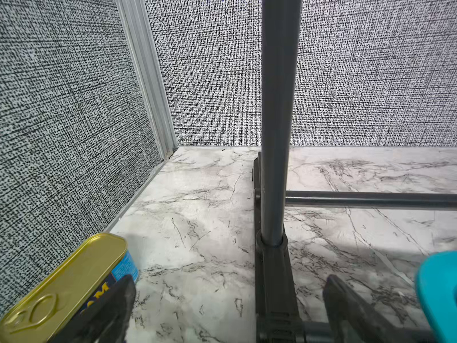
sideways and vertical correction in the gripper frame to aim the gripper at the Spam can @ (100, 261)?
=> 116 millimetres left; 58 millimetres down.
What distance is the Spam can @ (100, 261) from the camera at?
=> 176 millimetres.
